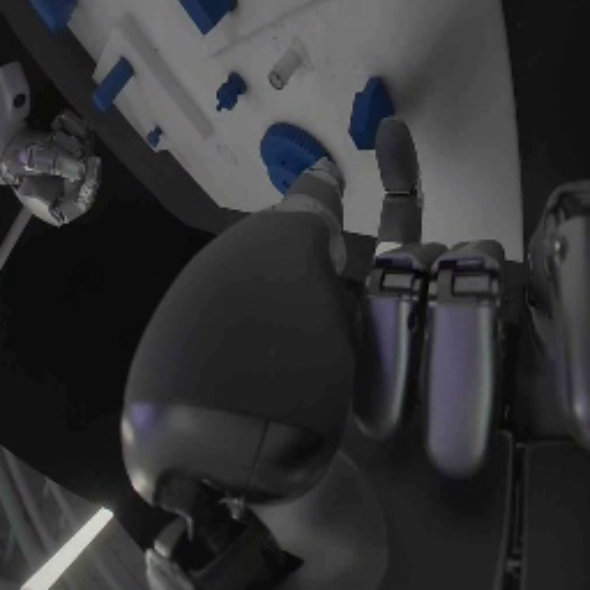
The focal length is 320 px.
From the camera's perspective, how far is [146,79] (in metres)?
0.21

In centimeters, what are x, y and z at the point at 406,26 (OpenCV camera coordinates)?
(3.9, -7.8, 9.0)

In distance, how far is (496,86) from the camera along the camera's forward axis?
8.6cm

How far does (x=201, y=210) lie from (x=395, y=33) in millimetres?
458

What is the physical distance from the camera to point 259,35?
0.13 m

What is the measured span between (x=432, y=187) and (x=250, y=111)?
0.12 meters

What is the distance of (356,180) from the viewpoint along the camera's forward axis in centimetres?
18.5

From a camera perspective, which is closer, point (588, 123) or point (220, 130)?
point (588, 123)

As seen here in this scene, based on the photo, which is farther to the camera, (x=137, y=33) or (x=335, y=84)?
(x=137, y=33)

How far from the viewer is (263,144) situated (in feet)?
0.62

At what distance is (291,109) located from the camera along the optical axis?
0.548 feet

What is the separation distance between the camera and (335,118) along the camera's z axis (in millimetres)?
153

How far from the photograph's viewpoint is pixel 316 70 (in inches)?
5.23

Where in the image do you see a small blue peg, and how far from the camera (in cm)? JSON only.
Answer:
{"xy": [369, 109], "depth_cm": 11.2}

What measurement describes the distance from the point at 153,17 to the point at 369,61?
15.7 cm

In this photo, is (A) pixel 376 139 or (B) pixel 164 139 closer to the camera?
(A) pixel 376 139

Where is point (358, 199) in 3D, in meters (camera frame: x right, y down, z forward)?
(0.042, -0.051, 0.199)

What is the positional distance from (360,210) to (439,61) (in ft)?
0.38
